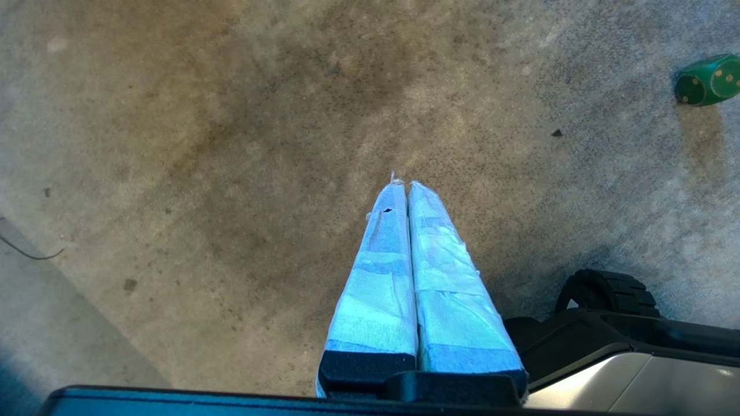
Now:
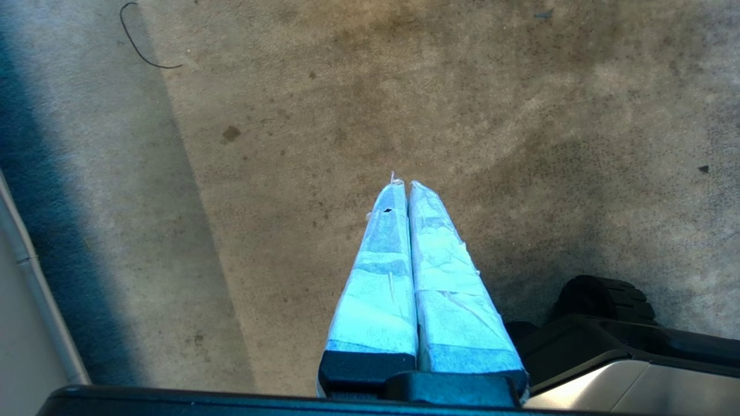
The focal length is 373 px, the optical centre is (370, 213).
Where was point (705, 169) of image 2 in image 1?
[558, 132]
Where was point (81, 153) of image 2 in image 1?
[23, 350]
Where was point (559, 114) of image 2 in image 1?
[394, 146]
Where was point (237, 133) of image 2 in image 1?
[134, 282]
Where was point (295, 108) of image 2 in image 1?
[168, 243]
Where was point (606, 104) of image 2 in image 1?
[432, 119]
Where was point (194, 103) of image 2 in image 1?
[88, 273]
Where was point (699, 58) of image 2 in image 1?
[496, 41]
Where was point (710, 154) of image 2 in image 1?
[555, 118]
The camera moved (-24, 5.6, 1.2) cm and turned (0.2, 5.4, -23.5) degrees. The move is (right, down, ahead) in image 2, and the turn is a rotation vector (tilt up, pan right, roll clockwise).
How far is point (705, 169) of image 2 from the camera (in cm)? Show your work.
Same point in image 1: (558, 132)
Lens distortion: small
With the camera's turn undone = (558, 132) rotated by (-0.2, -5.4, 23.5) degrees = (532, 208)
Shift in x = 532 - 705 = -173 px
Pixels from centre = 532 - 370 = 162 px
Depth = (focal length × move right - pixels from centre × move ahead) / shift = (373 × (-24) - 162 × 1.2) / (-173) = (-8952 - 194.4) / (-173) = -9146.4 / (-173) = 52.9 cm
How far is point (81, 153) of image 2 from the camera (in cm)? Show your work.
Same point in image 1: (23, 350)
Lens distortion: small
With the camera's turn undone = (23, 350) rotated by (-0.2, -5.4, 23.5) degrees = (-79, 193)
Shift in x = -79 - 81 = -160 px
Pixels from centre = -79 - 370 = -449 px
Depth = (focal length × move right - pixels from centre × move ahead) / shift = (373 × (-24) - (-449) × 1.2) / (-160) = (-8952 - (-538.8)) / (-160) = -8413.2 / (-160) = 52.6 cm
